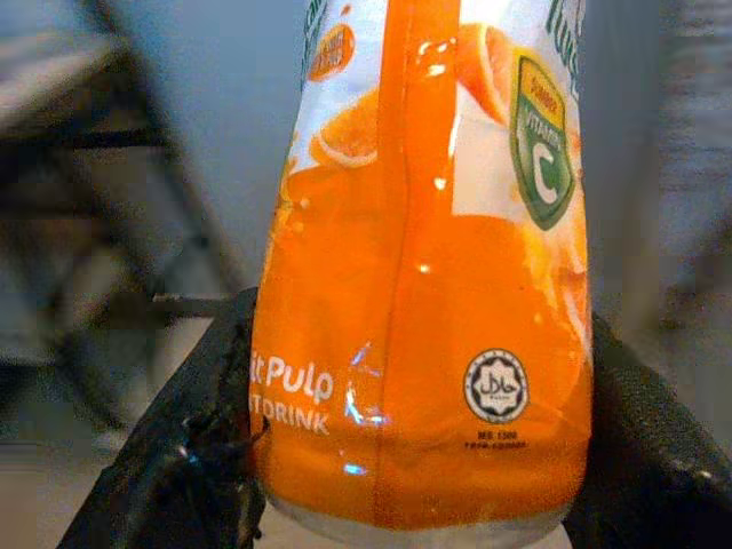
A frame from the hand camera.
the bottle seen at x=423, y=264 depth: 0.06 m
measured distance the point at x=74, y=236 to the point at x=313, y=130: 0.99 m
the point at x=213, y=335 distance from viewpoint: 0.07 m
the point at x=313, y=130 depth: 0.07 m
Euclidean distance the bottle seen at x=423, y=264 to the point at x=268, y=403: 0.03 m
